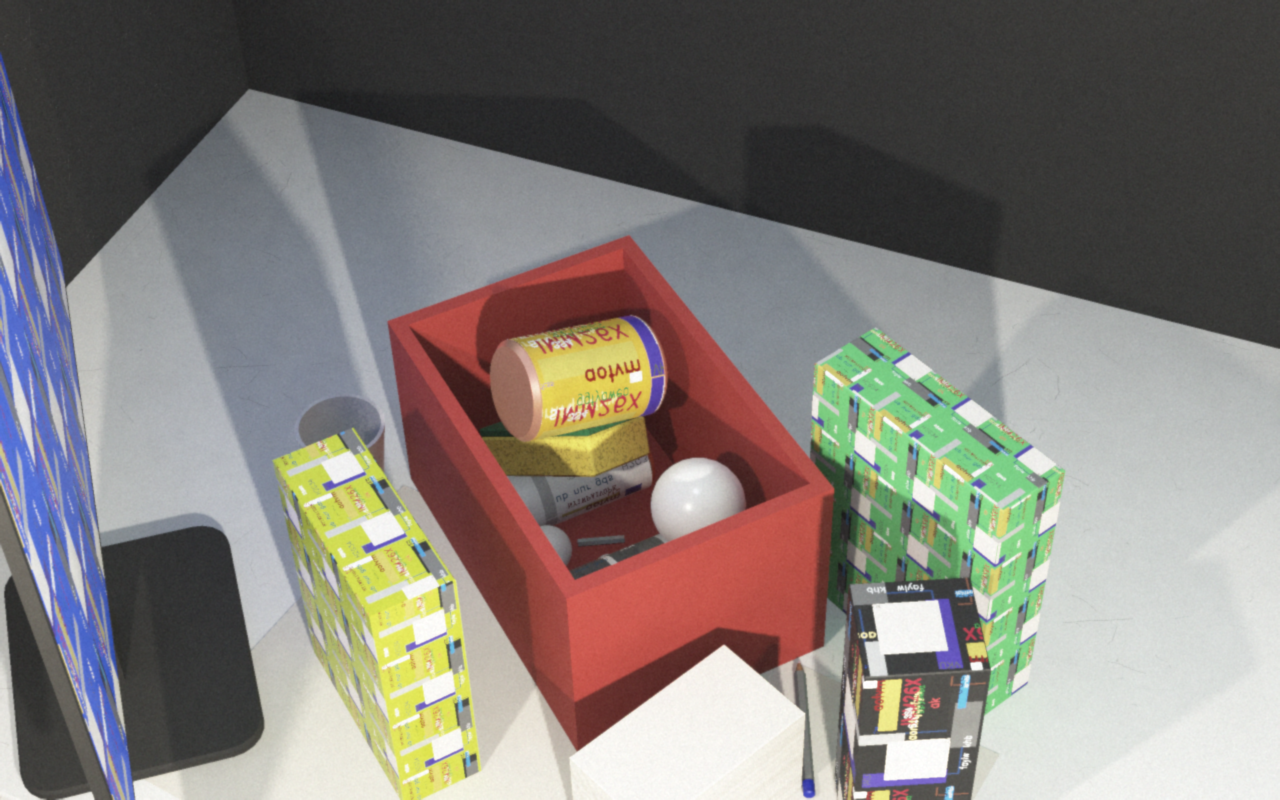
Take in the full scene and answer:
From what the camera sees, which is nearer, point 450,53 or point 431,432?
point 431,432

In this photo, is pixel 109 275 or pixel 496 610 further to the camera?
pixel 109 275

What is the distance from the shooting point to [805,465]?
4.601ft

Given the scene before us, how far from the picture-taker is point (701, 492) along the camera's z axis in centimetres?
142.3

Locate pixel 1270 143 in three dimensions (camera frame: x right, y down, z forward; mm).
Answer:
(485, -197, 1588)

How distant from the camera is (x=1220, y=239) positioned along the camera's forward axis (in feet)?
5.47

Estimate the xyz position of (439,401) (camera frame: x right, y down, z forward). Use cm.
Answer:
(-14.1, 0.1, 145.4)

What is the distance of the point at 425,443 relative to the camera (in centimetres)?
154.2

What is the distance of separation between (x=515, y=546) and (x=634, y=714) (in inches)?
5.52

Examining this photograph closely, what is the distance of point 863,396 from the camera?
1.37 m

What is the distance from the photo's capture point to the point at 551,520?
5.135 ft

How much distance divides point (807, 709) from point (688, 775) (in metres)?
0.16

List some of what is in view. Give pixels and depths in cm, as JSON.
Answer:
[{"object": "box", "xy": [380, 614], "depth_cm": 127.4}]

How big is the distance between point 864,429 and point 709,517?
126mm

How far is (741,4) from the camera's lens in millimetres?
1702

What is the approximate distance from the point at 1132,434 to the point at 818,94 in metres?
0.38

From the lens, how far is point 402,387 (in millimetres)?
1546
